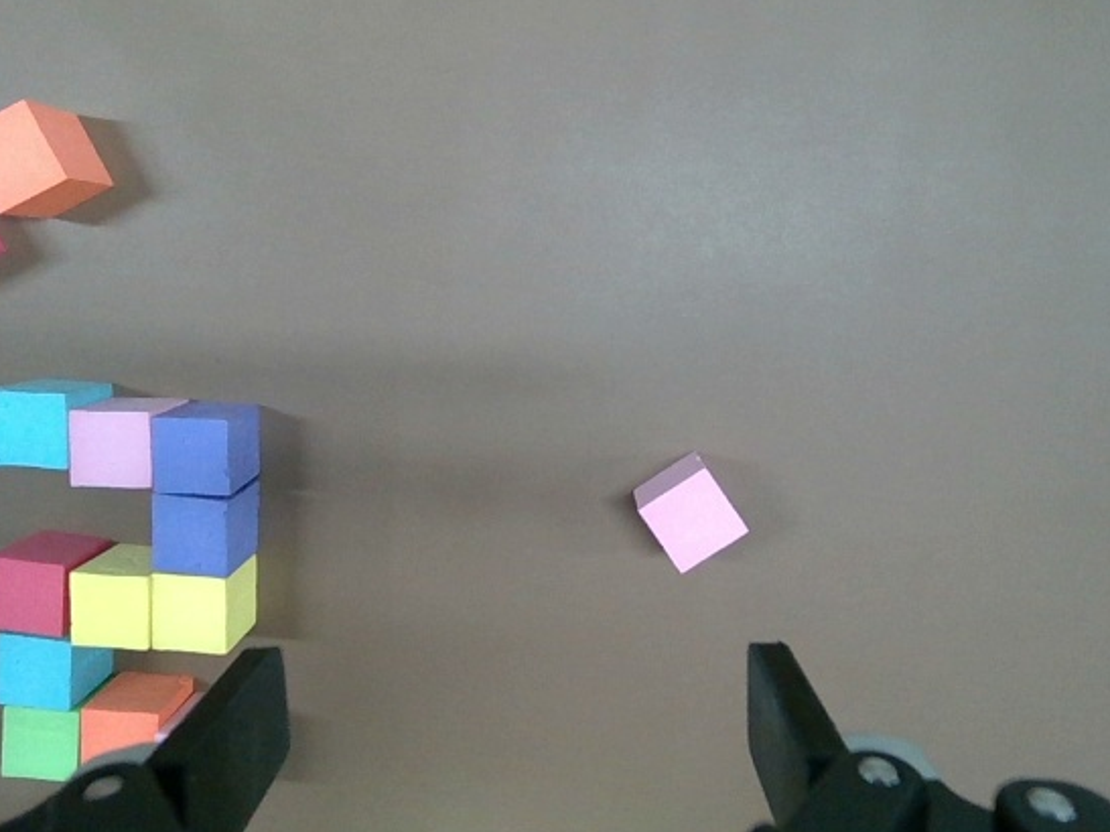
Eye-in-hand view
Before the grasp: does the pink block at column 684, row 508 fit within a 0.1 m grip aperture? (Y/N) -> Y
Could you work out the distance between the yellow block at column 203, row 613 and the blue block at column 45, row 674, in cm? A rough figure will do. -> ~14 cm
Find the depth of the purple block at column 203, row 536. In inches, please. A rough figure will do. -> Around 23 in.
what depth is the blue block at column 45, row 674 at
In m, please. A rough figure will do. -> Looks like 0.61 m.
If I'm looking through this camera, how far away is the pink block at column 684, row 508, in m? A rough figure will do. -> Looks like 0.58 m.
